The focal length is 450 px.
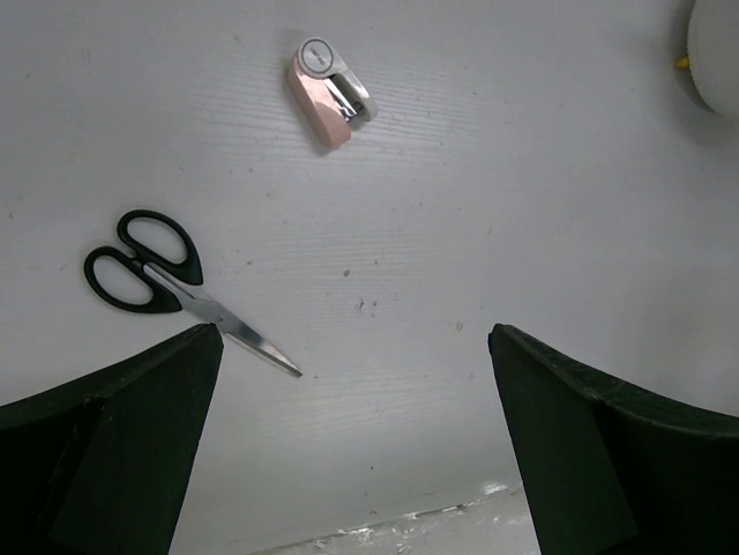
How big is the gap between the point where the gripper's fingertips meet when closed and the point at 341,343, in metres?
0.194

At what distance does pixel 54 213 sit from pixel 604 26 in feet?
1.508

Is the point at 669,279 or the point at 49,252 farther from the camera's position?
the point at 669,279

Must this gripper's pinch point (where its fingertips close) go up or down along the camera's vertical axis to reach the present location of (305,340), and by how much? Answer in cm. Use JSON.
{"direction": "down", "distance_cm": 2.5}

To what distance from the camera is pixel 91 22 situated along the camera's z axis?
264 mm

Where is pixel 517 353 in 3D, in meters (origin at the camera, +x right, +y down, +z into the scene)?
(0.040, 0.019, 0.125)

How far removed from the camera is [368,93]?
1.079 feet

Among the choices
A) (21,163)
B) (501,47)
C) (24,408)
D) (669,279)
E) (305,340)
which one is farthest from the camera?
(669,279)

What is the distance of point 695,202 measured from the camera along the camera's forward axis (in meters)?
0.465

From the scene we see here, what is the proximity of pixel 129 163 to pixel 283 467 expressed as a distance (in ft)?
0.767

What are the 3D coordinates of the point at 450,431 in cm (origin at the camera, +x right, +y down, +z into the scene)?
(6.7, 12.6, 38.4)

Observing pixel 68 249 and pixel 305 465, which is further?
pixel 305 465

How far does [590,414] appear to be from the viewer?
0.083 meters

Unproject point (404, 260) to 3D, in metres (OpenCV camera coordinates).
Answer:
(0.025, -0.018, 0.352)

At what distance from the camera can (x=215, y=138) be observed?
29.5cm

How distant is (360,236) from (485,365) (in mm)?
158

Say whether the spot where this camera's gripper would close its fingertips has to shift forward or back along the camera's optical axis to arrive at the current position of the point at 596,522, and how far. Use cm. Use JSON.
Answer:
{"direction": "back", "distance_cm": 6.8}

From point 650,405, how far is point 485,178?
0.314 meters

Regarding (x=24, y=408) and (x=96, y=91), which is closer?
(x=24, y=408)

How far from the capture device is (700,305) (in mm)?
484

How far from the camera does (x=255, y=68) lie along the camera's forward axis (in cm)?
30.0

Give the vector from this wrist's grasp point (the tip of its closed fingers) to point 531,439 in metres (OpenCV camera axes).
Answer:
(0.047, 0.024, -0.034)

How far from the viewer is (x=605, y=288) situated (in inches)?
16.97

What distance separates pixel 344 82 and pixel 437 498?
1.105 feet

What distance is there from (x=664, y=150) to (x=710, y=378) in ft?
0.858

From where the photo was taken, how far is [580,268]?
0.417m

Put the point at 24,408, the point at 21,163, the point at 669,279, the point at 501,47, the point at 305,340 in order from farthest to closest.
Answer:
the point at 669,279, the point at 501,47, the point at 305,340, the point at 21,163, the point at 24,408
